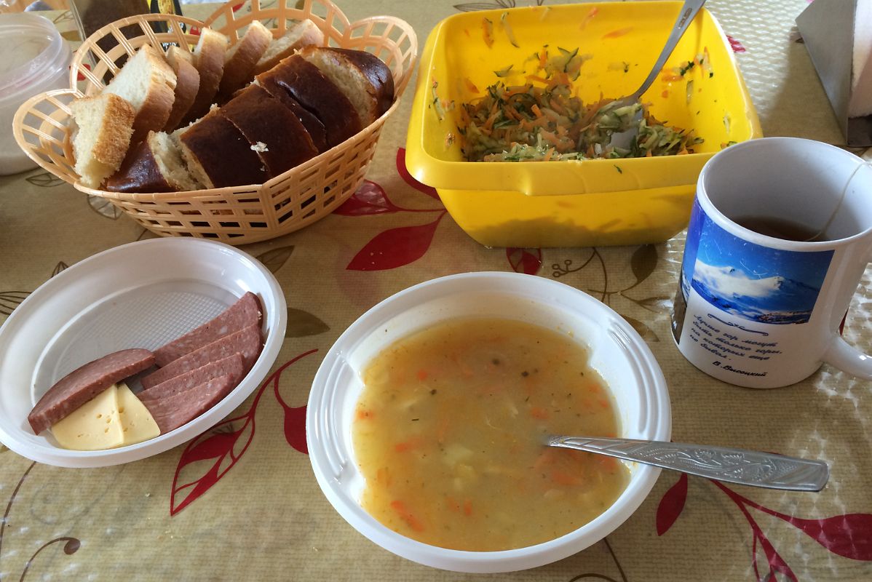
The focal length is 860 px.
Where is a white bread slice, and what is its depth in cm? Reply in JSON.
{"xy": [145, 89], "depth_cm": 50.7}
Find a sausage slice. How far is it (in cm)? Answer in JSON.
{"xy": [86, 385], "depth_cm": 42.9}
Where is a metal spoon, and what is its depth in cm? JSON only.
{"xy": [710, 460], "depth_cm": 35.4}
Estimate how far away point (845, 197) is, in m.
0.388
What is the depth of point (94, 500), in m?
0.411
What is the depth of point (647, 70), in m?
0.566
